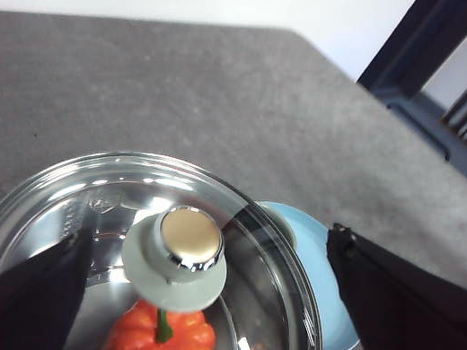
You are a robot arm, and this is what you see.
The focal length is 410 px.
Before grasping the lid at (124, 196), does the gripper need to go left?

yes

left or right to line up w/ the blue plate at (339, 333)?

right

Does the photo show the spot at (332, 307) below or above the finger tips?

below

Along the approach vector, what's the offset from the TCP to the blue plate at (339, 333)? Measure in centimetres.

25.2 centimetres

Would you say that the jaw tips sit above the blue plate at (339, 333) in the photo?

yes

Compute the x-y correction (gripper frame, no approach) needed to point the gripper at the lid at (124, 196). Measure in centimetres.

left 7.4 centimetres, down 8.0 centimetres

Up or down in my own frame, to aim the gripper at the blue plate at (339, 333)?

down

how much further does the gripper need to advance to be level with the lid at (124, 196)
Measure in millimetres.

196 millimetres

